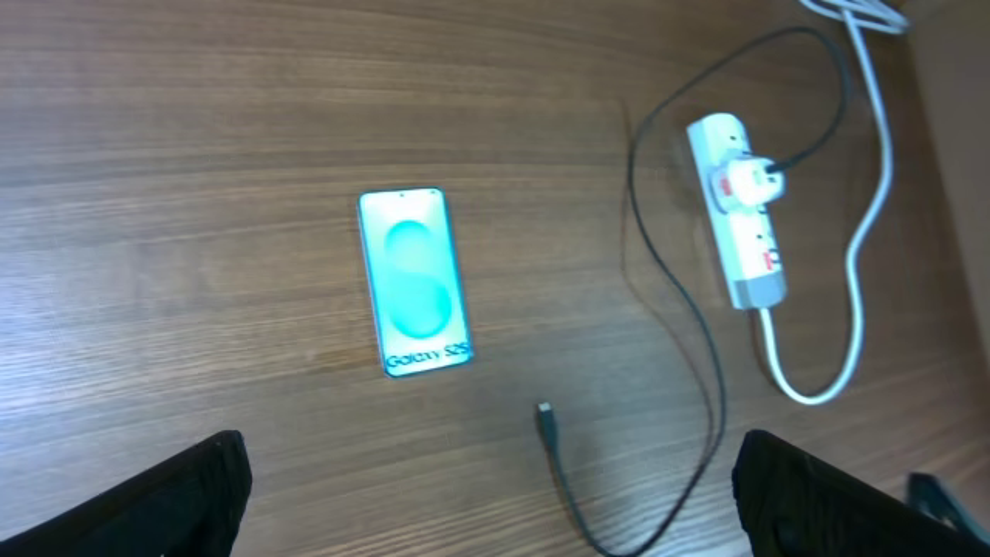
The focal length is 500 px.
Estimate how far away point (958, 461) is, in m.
0.627
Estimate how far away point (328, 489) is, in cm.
35.8
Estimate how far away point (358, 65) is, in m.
0.413
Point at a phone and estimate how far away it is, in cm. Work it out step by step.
Location: (407, 234)
Endpoints: (398, 190), (429, 368)
Apparent span = √((429 - 398)² + (368 - 190)²) = 181 px
Actual span ≈ 14.3 cm
Distance = focal length × actual span / apparent span = 500 × 14.3 / 181 = 39.5 cm
